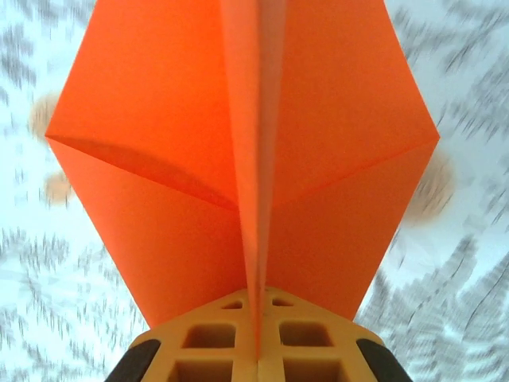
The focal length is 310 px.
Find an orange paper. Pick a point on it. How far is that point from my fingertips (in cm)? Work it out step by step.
Where the fingertips would meet: at (257, 304), depth ≈ 9.4 cm
Orange paper: at (177, 151), depth ≈ 7.4 cm
Ahead = object depth - fingertip depth = 7.4 - 9.4 = -2.0 cm
Right of the fingertips ≈ -1.9 cm
Down from the fingertips ≈ -4.3 cm
Distance = √(ahead² + right² + down²) = √((-2.0)² + (-1.9)² + (-4.3)²) = 5.1 cm
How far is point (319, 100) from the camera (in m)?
0.075
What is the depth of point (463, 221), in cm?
14.9
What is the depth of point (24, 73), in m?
0.174
